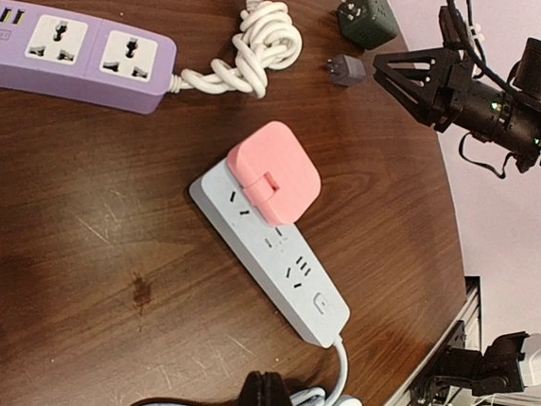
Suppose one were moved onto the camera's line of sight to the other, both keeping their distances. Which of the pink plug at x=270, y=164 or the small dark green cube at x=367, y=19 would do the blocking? the pink plug
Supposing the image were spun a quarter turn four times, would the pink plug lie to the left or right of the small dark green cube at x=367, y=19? left
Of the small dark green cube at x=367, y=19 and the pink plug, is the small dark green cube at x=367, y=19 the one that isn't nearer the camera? yes
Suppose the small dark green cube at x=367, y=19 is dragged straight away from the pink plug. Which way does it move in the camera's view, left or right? right
